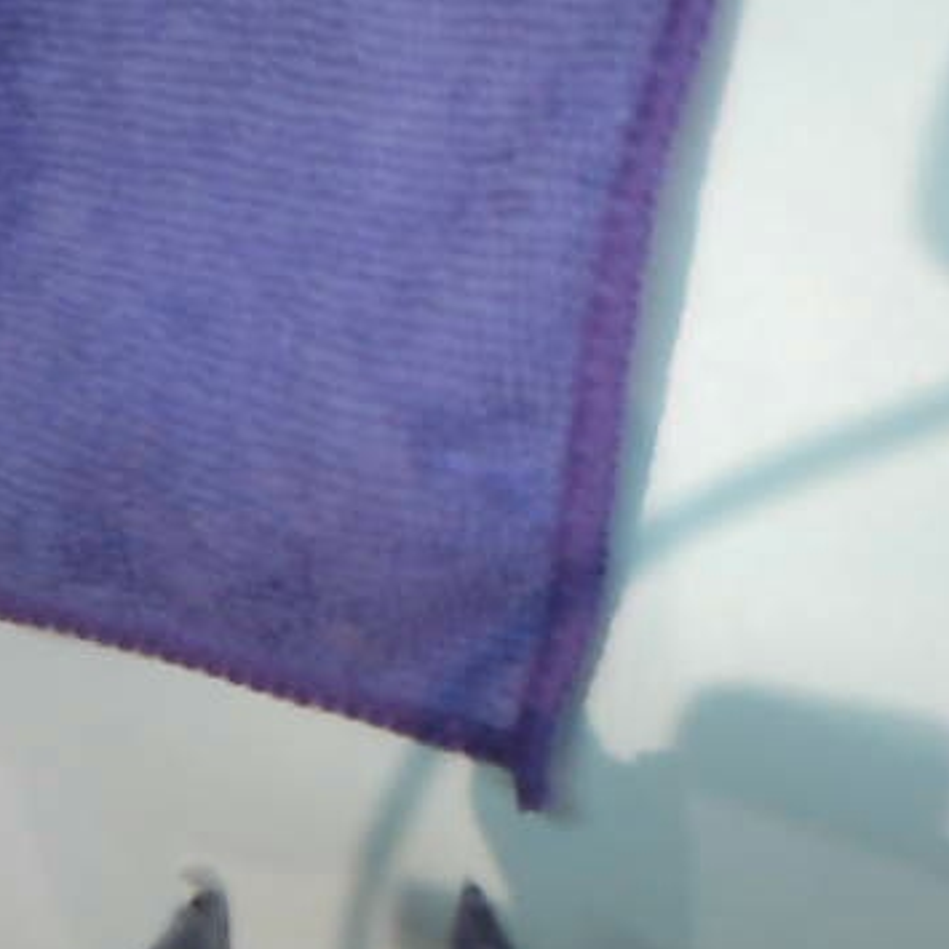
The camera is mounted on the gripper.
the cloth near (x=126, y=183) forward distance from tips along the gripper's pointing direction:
0.082 m
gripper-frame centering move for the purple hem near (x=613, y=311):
0.023 m right; 0.028 m up
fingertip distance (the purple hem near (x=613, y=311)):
0.060 m
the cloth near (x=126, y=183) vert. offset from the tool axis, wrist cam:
0.028 m up
